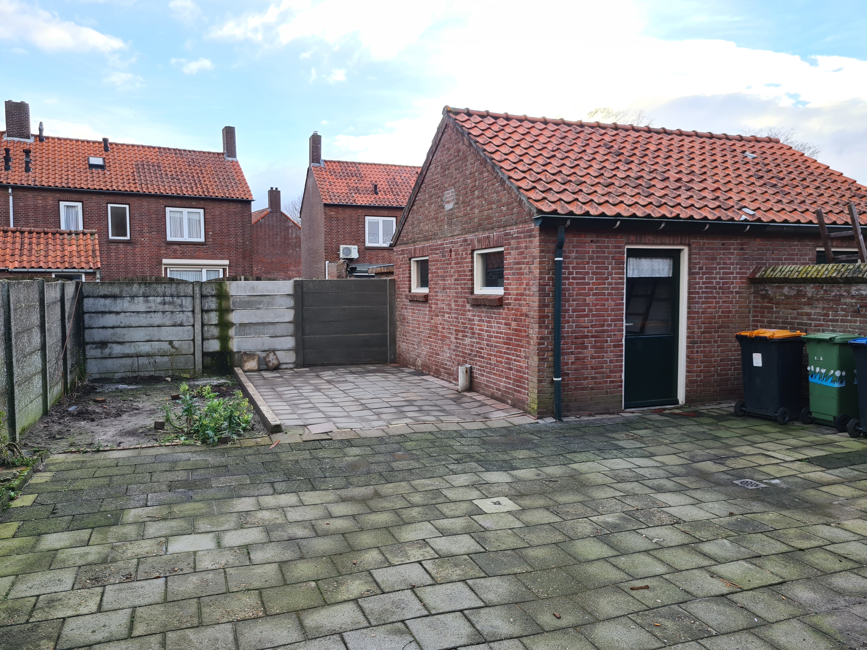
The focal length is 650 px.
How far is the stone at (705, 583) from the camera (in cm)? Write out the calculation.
Edges: (664, 577), (738, 590)
Actual span ≈ 41.2 cm
Span in the image = sqrt((738 - 664)^2 + (590 - 577)^2) = 75 px
Distance from the camera = focal length * actual span / span in the image = 650 * 41.2 / 75 = 357.1 cm
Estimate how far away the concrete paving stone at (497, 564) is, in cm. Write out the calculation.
Edges: (471, 556), (531, 570)
Actual span ≈ 36.7 cm
Span in the image = sqrt((531 - 471)^2 + (570 - 556)^2) = 62 px
Distance from the camera = focal length * actual span / span in the image = 650 * 36.7 / 62 = 384.8 cm
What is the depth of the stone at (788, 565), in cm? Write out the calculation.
Edges: (752, 559), (822, 572)
Actual span ≈ 42.0 cm
Span in the image = sqrt((822 - 752)^2 + (572 - 559)^2) = 71 px
Distance from the camera = focal length * actual span / span in the image = 650 * 42.0 / 71 = 384.5 cm
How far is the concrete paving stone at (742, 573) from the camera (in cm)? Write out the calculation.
Edges: (709, 567), (783, 580)
Actual span ≈ 42.6 cm
Span in the image = sqrt((783 - 709)^2 + (580 - 567)^2) = 75 px
Distance from the camera = focal length * actual span / span in the image = 650 * 42.6 / 75 = 369.2 cm
